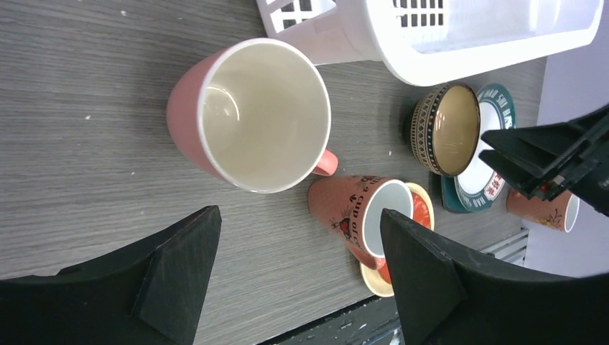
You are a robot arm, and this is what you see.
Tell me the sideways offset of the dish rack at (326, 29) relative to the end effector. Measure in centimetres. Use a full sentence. Measured left/right from the fingertips, the dish rack at (326, 29) sits 1.7 centimetres to the right.
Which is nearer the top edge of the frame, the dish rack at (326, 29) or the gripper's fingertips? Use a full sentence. The dish rack at (326, 29) is nearer the top of the frame than the gripper's fingertips.
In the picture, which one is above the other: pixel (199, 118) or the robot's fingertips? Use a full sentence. In the picture, pixel (199, 118) is above the robot's fingertips.
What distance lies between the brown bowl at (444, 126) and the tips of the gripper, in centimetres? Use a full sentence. The brown bowl at (444, 126) sits 31.8 centimetres from the gripper's fingertips.
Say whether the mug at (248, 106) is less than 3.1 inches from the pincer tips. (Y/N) N
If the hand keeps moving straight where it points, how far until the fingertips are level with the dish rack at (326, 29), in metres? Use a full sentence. Looking down the gripper's axis, the fingertips are behind the dish rack at (326, 29) by 0.106 metres.
